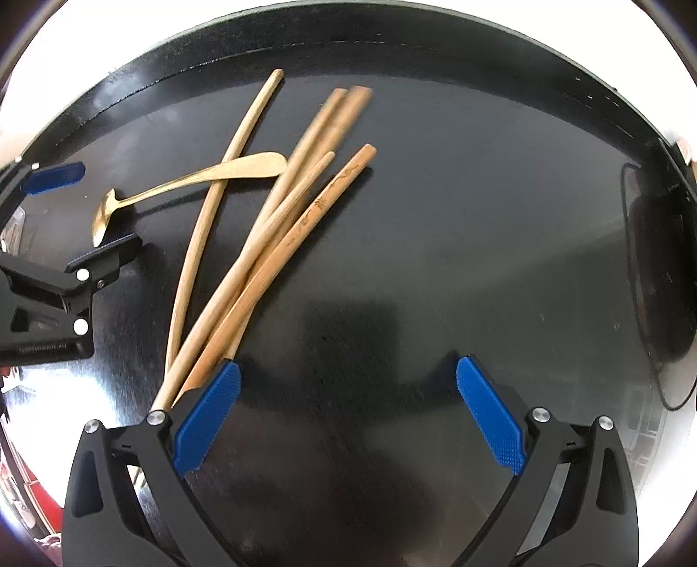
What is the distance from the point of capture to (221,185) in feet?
0.437

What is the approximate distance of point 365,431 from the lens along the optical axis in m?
0.123

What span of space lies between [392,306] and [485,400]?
6.4 centimetres

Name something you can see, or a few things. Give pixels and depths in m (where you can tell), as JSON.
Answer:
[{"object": "spoon", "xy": [187, 181], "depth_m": 0.134}, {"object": "cable", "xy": [631, 294]}]

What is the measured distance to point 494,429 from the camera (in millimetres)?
76

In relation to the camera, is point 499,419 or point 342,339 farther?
point 342,339

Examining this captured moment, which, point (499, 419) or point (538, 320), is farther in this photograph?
point (538, 320)

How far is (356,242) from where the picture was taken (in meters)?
0.136

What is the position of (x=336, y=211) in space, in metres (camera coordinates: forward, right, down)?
(0.138, -0.006, -0.040)

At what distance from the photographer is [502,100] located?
0.503ft

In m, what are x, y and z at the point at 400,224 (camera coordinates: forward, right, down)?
(0.138, 0.028, -0.034)

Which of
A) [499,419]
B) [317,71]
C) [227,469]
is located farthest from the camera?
[317,71]

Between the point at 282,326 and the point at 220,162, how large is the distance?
0.109 metres

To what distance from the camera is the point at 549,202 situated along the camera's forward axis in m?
0.142

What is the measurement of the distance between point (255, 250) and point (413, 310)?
83 mm

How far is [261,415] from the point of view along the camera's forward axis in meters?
0.123

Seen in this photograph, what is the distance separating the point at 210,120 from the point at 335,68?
0.331 ft

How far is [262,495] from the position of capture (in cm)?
11.5
